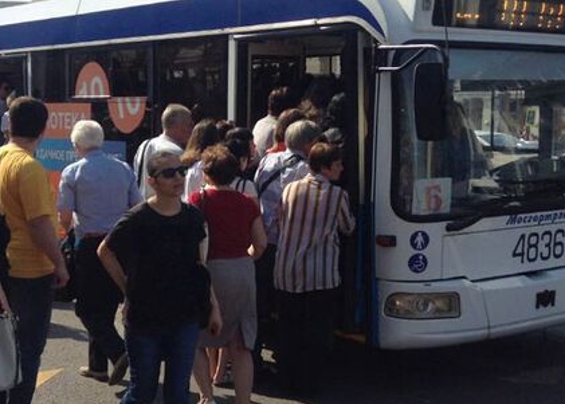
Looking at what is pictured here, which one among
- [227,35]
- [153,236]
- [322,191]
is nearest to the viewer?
[153,236]

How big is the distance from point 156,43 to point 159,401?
3.29 metres

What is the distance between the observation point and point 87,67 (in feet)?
29.1

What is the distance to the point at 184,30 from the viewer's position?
25.4 ft

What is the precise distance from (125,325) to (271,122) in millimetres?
2813

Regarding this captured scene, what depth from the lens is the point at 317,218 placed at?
6004mm

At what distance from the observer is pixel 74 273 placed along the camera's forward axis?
6556mm

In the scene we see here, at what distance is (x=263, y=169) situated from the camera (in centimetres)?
661

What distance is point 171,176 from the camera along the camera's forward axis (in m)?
4.54

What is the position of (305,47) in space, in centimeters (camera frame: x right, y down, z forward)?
(18, -125, 764)

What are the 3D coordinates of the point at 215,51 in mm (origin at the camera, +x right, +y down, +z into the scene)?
(-536, -1198, 7466)

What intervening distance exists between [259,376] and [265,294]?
70 centimetres

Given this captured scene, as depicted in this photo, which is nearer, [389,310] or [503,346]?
[389,310]

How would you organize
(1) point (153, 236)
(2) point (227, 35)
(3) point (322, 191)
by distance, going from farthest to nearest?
(2) point (227, 35) → (3) point (322, 191) → (1) point (153, 236)

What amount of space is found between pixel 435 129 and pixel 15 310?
2.76 m

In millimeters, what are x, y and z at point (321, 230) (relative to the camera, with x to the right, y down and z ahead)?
(246, 180, 6025)

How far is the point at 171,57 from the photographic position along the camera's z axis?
794 cm

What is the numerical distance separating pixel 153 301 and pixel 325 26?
8.92 ft

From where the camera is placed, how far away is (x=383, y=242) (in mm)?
6207

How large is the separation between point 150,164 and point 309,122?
211 cm

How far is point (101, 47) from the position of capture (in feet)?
28.7

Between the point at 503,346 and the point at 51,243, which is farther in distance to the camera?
the point at 503,346

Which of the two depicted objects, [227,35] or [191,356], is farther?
[227,35]
